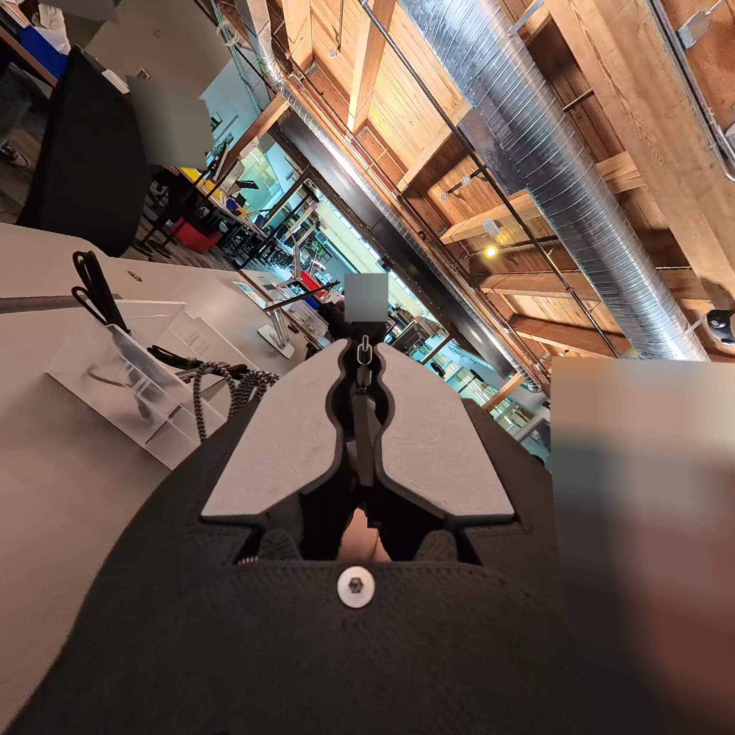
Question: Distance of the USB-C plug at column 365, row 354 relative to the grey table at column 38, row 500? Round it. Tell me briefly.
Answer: About 32 cm apart.

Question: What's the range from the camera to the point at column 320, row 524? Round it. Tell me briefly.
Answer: Estimated at 7 cm.

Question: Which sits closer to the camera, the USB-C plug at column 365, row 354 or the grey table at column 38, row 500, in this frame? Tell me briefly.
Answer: Looks like the USB-C plug.

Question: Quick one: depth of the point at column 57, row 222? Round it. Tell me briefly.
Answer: The depth is 73 cm.

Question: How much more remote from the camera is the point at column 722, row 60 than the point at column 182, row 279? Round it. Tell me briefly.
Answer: It's 67 cm deeper.

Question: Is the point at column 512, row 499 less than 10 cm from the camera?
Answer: yep

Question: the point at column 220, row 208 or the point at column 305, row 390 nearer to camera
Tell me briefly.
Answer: The point at column 305, row 390 is the nearer one.

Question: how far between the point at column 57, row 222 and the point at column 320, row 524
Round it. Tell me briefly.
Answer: ~103 cm

